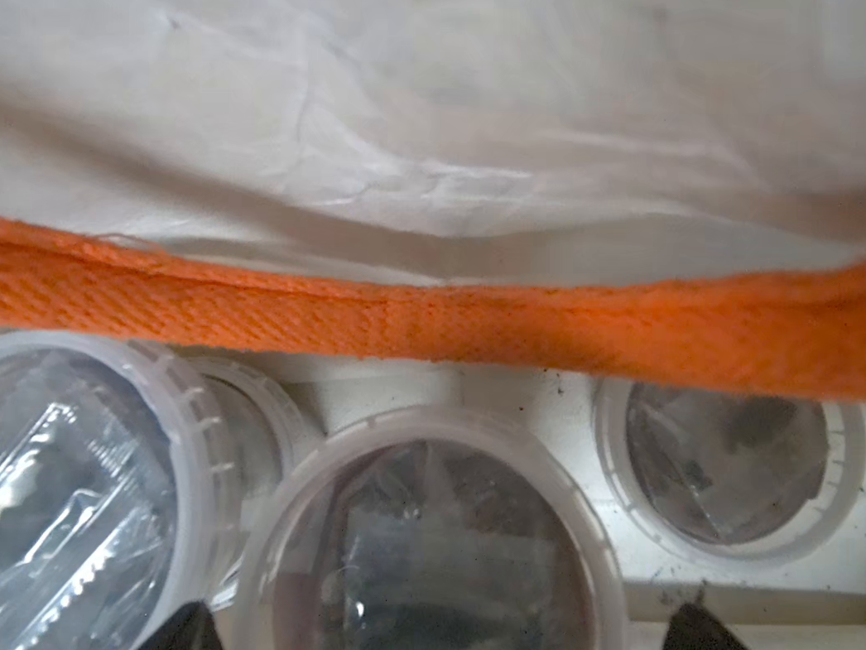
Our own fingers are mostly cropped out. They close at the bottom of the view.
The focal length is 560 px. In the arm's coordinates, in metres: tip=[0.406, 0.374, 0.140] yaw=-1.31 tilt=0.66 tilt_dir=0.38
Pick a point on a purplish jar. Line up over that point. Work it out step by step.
Purplish jar: pixel (431, 621)
Where the gripper would land: (440, 631)
Offset right in the image ~ -0.002 m
Offset up in the image ~ 0.001 m
Image right, in the arm's axes = (cos(yaw), sin(yaw)) = (cos(-1.31), sin(-1.31)) = (0.258, -0.966)
Image up, in the arm's axes = (-sin(yaw), cos(yaw)) = (0.966, 0.258)
Move = offset right * image right + offset up * image up = -0.002 * (0.258, -0.966) + 0.001 * (0.966, 0.258) = (0.000, 0.002) m
Target = tip + move = (0.406, 0.374) + (0.000, 0.002) = (0.406, 0.376) m
Length of the move = sqrt(0.000**2 + 0.002**2) = 0.002 m
Already lined up (within 0.02 m)? 0.002 < 0.02, so yes
